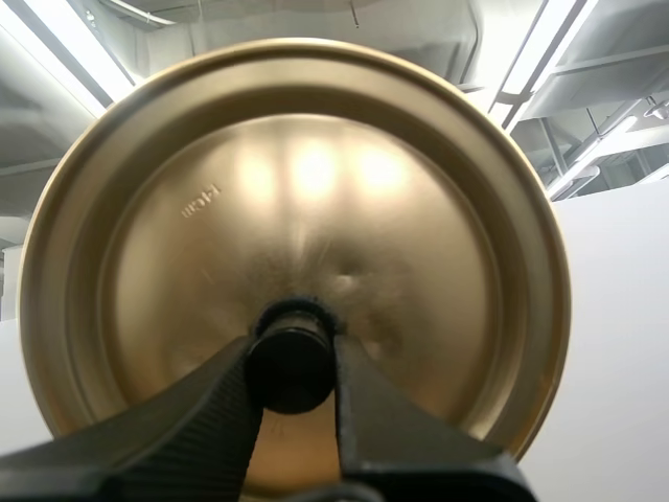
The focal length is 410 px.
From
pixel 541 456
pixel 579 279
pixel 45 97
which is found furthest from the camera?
pixel 45 97

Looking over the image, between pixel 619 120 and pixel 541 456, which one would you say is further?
pixel 619 120

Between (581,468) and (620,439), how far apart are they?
52 mm

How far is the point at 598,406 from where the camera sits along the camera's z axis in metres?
0.44

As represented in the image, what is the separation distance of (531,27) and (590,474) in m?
1.66

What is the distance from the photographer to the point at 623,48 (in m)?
1.89

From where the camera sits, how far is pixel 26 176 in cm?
199.6

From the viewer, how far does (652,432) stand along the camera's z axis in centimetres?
43.4

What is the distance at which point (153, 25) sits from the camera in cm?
166.9

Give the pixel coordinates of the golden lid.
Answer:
[314,209]

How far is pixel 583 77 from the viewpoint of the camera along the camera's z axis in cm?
181.6

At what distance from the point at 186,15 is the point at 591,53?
1.82 m

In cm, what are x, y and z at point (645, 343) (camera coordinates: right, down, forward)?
(34.1, 10.5, 45.2)

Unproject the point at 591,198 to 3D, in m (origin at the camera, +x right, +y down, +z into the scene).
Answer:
(0.306, -0.064, 0.496)

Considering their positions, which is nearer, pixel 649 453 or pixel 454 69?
pixel 649 453

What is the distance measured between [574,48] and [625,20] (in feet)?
0.65

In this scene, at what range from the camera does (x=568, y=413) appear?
436 mm

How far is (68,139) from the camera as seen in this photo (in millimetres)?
1802
